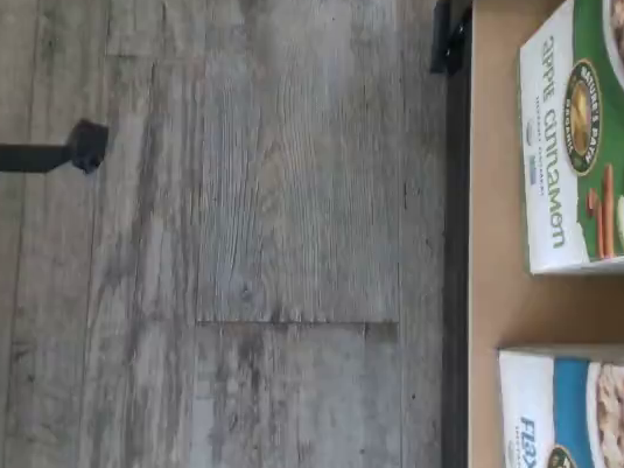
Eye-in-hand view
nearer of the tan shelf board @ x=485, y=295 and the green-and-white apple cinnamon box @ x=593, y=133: The green-and-white apple cinnamon box.
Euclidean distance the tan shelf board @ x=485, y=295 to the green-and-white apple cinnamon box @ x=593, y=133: 11.7 cm.
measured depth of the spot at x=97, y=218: 46.5 cm.
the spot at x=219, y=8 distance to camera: 48.7 cm.
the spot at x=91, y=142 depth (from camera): 47.2 cm.
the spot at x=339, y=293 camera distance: 46.0 cm.
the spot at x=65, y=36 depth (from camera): 48.4 cm.
